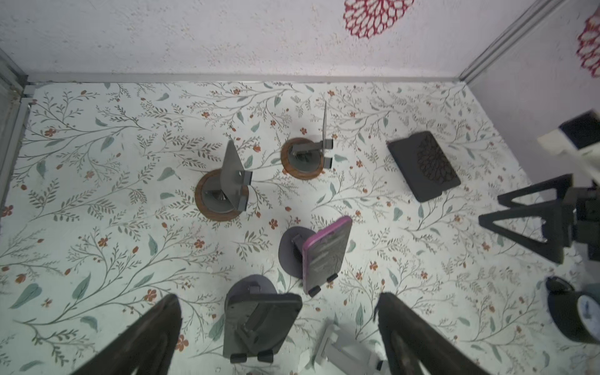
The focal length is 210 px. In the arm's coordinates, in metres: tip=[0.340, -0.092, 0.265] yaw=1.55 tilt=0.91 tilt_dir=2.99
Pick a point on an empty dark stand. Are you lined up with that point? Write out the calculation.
Empty dark stand: at (259, 321)
Where the gripper would land if lowered straight down: (261, 298)
Gap right in the image ≈ 0.002 m
Gap up in the image ≈ -0.020 m
Image right, in the arm's axes = (cos(yaw), sin(yaw)) = (cos(1.55), sin(1.55)) = (0.021, 1.000)
Image up, in the arm's axes = (-sin(yaw), cos(yaw)) = (-1.000, 0.021)
Move = gap right × image right + gap up × image up = 0.002 × (0.021, 1.000) + (-0.020) × (-1.000, 0.021) = (0.020, 0.002) m
New position = tip + move = (0.340, -0.092) + (0.020, 0.002) = (0.360, -0.090) m
Distance to move = √(0.020² + 0.002²) = 0.02010 m
Lined up (within 0.02 m)? 0.02010 ≥ 0.02, so no
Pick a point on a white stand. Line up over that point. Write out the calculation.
White stand: at (341, 351)
Where the gripper would land if lowered straight down: (261, 298)
Gap right in the image ≈ 0.125 m
Gap up in the image ≈ -0.068 m
Image right, in the arm's axes = (cos(yaw), sin(yaw)) = (cos(1.55), sin(1.55)) = (0.021, 1.000)
Image up, in the arm's axes = (-sin(yaw), cos(yaw)) = (-1.000, 0.021)
Move = gap right × image right + gap up × image up = 0.125 × (0.021, 1.000) + (-0.068) × (-1.000, 0.021) = (0.071, 0.124) m
New position = tip + move = (0.340, -0.092) + (0.071, 0.124) = (0.411, 0.032) m
Distance to move = √(0.071² + 0.124²) = 0.143 m
Lined up before moving (within 0.02 m)? 0.143 ≥ 0.02, so no
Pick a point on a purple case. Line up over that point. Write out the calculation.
Purple case: at (324, 256)
Where the gripper would land if lowered straight down: (261, 298)
Gap right in the image ≈ 0.086 m
Gap up in the image ≈ 0.042 m
Image right, in the arm's axes = (cos(yaw), sin(yaw)) = (cos(1.55), sin(1.55)) = (0.021, 1.000)
Image up, in the arm's axes = (-sin(yaw), cos(yaw)) = (-1.000, 0.021)
Move = gap right × image right + gap up × image up = 0.086 × (0.021, 1.000) + 0.042 × (-1.000, 0.021) = (-0.040, 0.087) m
New position = tip + move = (0.340, -0.092) + (-0.040, 0.087) = (0.300, -0.005) m
Distance to move = √((-0.040)² + 0.087²) = 0.096 m
Lined up before moving (within 0.02 m)? 0.096 ≥ 0.02, so no
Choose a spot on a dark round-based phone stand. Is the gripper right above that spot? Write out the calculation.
Dark round-based phone stand: at (287, 250)
Where the gripper would land if lowered straight down: (261, 298)
Gap right in the image ≈ 0.058 m
Gap up in the image ≈ 0.063 m
Image right, in the arm's axes = (cos(yaw), sin(yaw)) = (cos(1.55), sin(1.55)) = (0.021, 1.000)
Image up, in the arm's axes = (-sin(yaw), cos(yaw)) = (-1.000, 0.021)
Move = gap right × image right + gap up × image up = 0.058 × (0.021, 1.000) + 0.063 × (-1.000, 0.021) = (-0.062, 0.059) m
New position = tip + move = (0.340, -0.092) + (-0.062, 0.059) = (0.278, -0.033) m
Distance to move = √((-0.062)² + 0.059²) = 0.086 m
Lined up (within 0.02 m)? 0.086 ≥ 0.02, so no
